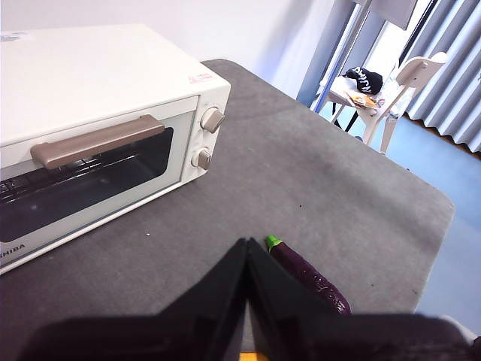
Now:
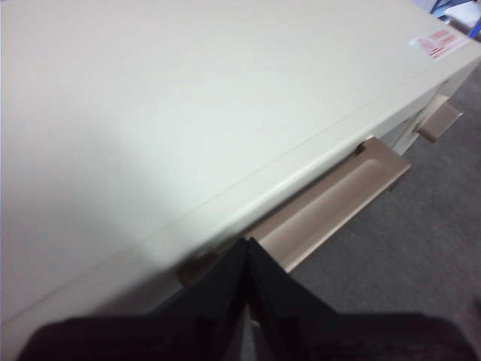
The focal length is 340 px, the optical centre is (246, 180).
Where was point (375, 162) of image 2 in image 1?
[144, 123]
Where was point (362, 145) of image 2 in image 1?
[141, 117]
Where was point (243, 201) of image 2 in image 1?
[62, 124]
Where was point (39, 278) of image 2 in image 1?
out of view
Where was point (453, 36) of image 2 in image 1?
[211, 76]
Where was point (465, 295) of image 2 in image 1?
[258, 235]
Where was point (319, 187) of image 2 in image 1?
[110, 129]
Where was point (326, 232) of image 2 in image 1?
[106, 143]
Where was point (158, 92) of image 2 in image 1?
[30, 86]
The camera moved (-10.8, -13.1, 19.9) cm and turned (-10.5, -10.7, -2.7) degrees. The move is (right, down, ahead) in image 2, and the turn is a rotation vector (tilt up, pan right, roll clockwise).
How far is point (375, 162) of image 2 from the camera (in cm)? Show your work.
Same point in image 1: (144, 123)
Lens distortion: small
With the camera's turn undone = (144, 123) rotated by (10.5, 10.7, 2.7) degrees = (211, 56)
Shift in x = 211 - 375 = -164 px
Pixels from centre = 211 - 246 = -35 px
Depth = (focal length * move right - pixels from centre * move ahead) / shift = (340 * (-10.8) - (-35) * 19.9) / (-164) = (-3672 - (-696.5)) / (-164) = -2975.5 / (-164) = 18.1 cm
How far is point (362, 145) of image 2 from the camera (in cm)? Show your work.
Same point in image 1: (141, 117)
Lens distortion: small
With the camera's turn undone = (141, 117) rotated by (10.5, 10.7, 2.7) degrees = (209, 50)
Shift in x = 209 - 362 = -153 px
Pixels from centre = 209 - 246 = -37 px
Depth = (focal length * move right - pixels from centre * move ahead) / shift = (340 * (-10.8) - (-37) * 19.9) / (-153) = (-3672 - (-736.3)) / (-153) = -2935.7 / (-153) = 19.2 cm
